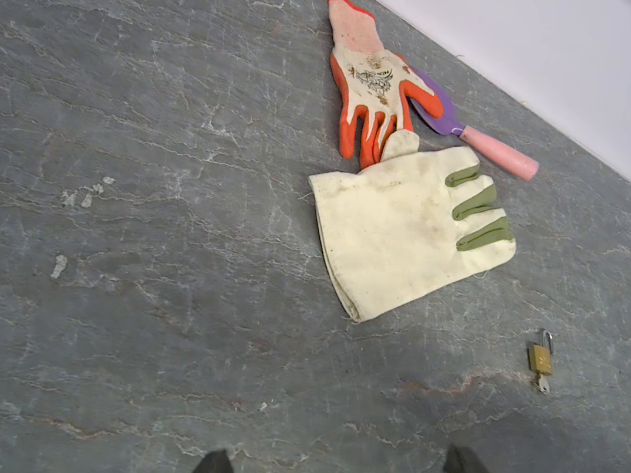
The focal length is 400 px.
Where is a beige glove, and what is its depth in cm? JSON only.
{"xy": [412, 223], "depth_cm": 40.3}
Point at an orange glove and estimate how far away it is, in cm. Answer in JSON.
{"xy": [377, 82], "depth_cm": 44.3}
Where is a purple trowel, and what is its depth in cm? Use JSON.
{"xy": [506, 158], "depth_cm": 49.0}
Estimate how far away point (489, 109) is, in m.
0.57
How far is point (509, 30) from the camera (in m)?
0.57
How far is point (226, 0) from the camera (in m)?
0.42
